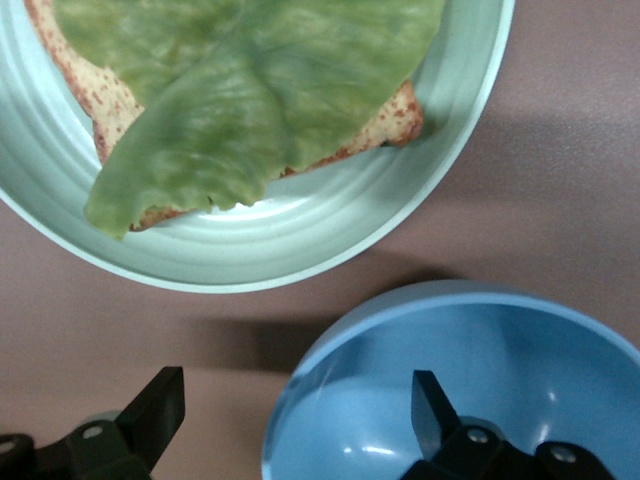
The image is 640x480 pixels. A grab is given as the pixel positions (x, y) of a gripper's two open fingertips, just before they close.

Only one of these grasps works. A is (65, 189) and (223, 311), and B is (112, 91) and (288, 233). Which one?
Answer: B

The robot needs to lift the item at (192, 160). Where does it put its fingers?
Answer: [[140, 75], [250, 236]]

